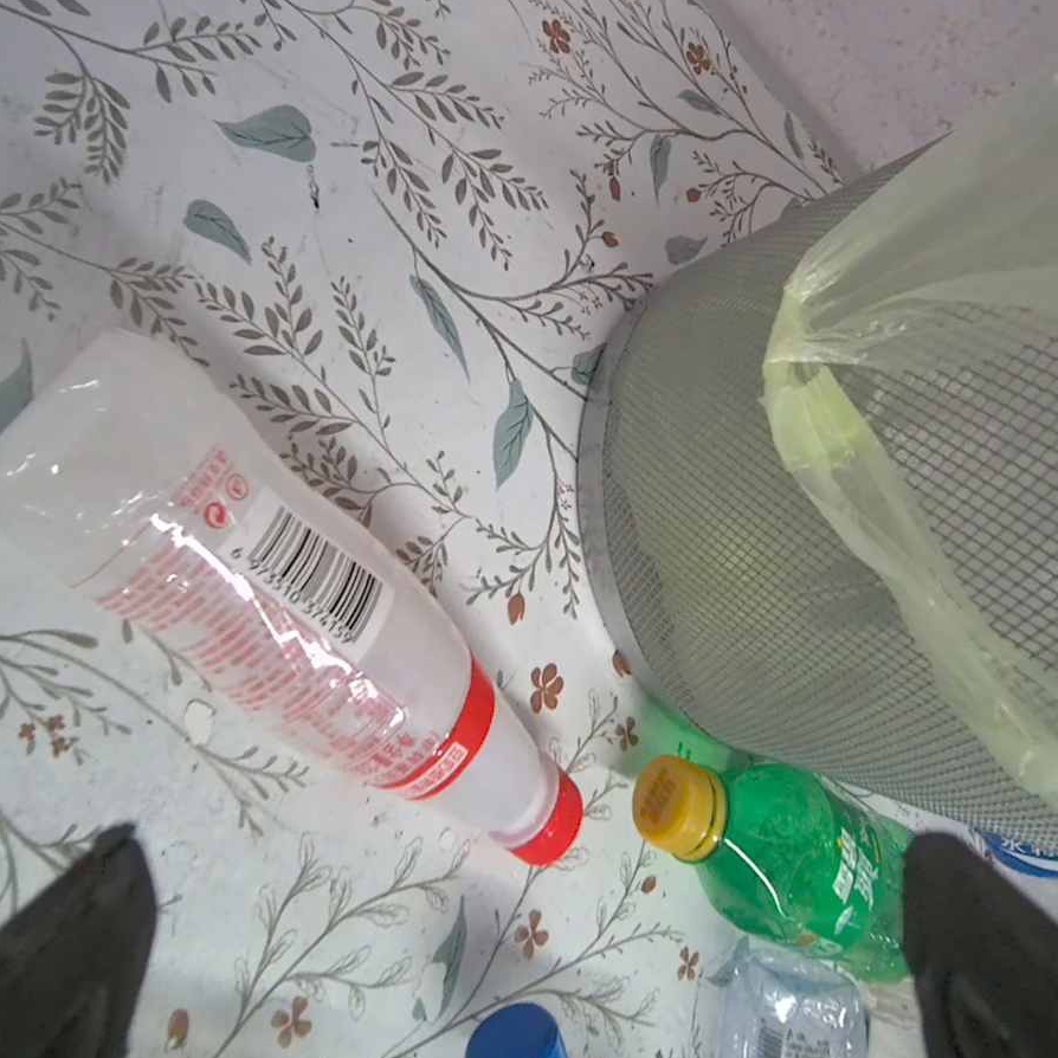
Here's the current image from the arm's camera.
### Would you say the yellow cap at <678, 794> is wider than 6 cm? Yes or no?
No.

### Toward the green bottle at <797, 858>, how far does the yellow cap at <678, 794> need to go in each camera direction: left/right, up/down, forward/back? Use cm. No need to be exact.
5 cm right, 3 cm down, 1 cm forward.

